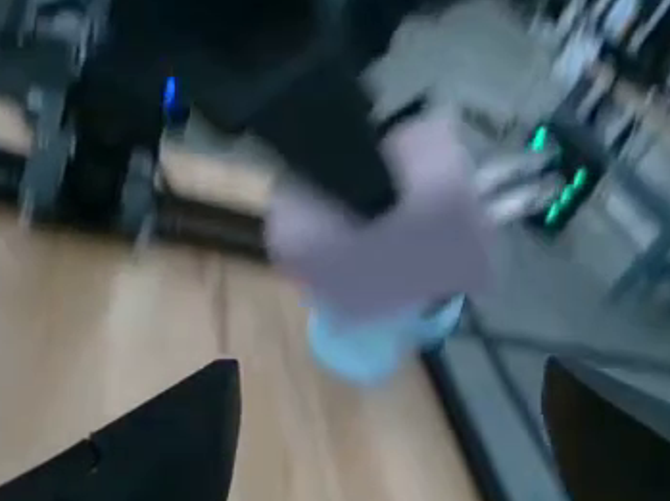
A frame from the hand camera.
[INFO] lateral move to align with the pink adapter at (382, 235): 0.002 metres to the left
[INFO] the pink adapter at (382, 235) offset from fingertips along pointing direction: 0.027 metres
